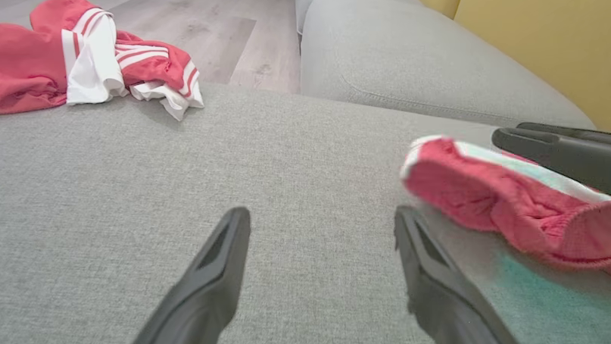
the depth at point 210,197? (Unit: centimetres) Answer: roughly 25.8 centimetres
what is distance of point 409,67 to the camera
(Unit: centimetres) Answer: roughly 69.7 centimetres
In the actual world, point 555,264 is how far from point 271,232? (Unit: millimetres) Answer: roughly 199 millimetres
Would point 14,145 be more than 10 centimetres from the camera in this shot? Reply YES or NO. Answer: YES
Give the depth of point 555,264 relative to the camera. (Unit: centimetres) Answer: roughly 24.7 centimetres
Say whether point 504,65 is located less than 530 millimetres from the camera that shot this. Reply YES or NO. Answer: NO
